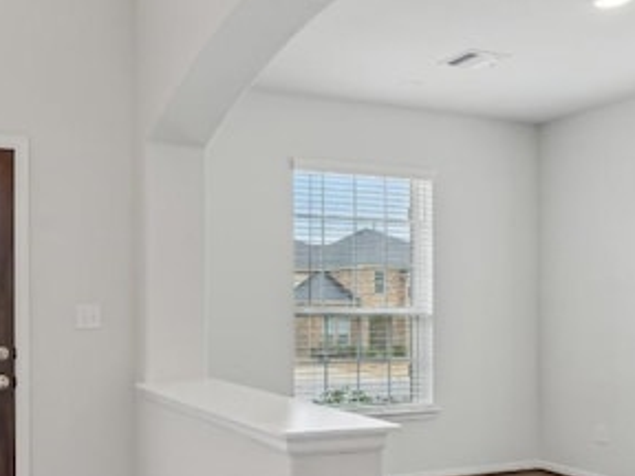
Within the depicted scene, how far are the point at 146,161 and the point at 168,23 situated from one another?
643mm

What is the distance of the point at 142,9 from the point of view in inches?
135

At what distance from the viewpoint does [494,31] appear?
4183 millimetres

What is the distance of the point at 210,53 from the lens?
2.78 metres

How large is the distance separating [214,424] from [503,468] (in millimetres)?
3901

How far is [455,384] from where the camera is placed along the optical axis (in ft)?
18.2

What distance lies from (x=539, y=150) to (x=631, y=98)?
31.0 inches

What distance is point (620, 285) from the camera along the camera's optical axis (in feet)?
18.3

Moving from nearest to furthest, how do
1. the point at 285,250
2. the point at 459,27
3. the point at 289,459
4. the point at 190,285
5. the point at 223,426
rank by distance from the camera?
the point at 289,459 → the point at 223,426 → the point at 190,285 → the point at 459,27 → the point at 285,250

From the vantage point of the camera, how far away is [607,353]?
5607 millimetres

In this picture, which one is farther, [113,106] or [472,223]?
[472,223]

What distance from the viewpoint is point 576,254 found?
5872 millimetres

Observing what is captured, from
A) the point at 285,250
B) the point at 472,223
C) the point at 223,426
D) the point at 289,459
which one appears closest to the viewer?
the point at 289,459

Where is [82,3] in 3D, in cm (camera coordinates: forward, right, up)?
(338, -119, 119)

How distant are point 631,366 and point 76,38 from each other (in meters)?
4.46

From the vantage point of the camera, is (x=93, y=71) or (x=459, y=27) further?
(x=459, y=27)

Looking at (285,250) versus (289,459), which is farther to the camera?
(285,250)

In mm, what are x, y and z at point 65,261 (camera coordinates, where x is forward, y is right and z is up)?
(3189, -1251, -106)

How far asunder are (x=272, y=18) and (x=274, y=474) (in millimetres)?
1630

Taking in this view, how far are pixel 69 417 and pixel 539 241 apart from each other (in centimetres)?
431

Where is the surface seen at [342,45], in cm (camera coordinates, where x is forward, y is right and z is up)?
(418, 11, 110)

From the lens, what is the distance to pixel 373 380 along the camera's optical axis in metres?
5.20

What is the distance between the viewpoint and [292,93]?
4.98 m
